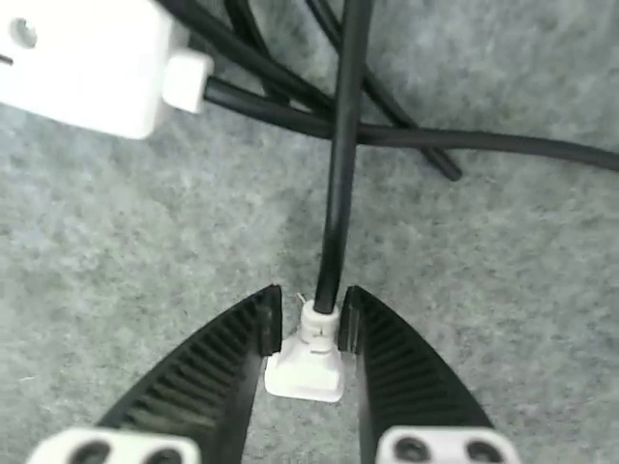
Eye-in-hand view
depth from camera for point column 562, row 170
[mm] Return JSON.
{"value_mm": 110}
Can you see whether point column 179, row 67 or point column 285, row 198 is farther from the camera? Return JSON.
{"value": "point column 285, row 198"}
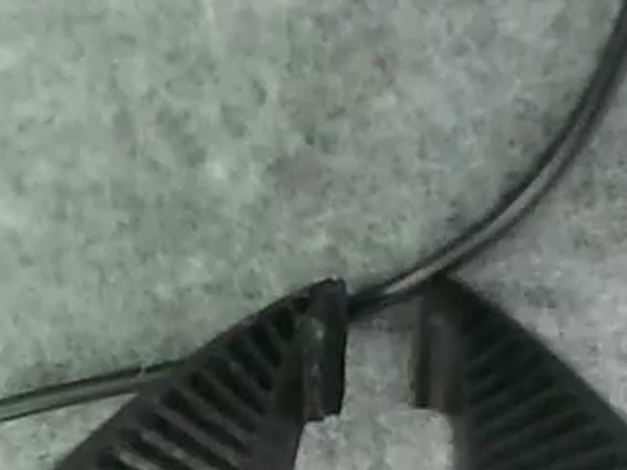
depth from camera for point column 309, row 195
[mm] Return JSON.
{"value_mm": 115}
